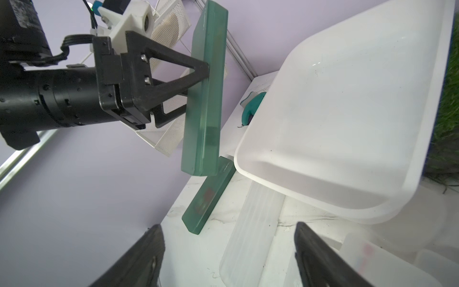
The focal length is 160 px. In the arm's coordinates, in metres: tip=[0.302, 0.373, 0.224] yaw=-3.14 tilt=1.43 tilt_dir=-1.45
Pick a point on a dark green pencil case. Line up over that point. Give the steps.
Dark green pencil case: pixel (206, 111)
Spot straight below the gripper: below the picture
Offset right in the picture ≈ -0.009 m
Offset up in the picture ≈ 0.113 m
Picture right, in the arm's axes = (cos(yaw), sin(yaw)) = (cos(-3.14), sin(-3.14)) = (-1.000, -0.002)
Picture up, in the arm's axes = (-sin(yaw), cos(yaw)) = (0.002, -1.000)
Move = offset right × picture right + offset up × picture up = -0.009 × (-1.000, -0.002) + 0.113 × (0.002, -1.000) = (0.009, -0.113) m
New position = tip + move = (0.302, 0.373) + (0.009, -0.113) = (0.311, 0.260) m
Length of the move = √(0.009² + (-0.113)²) = 0.113 m
Already lined up (within 0.02 m)? 0.113 ≥ 0.02, so no
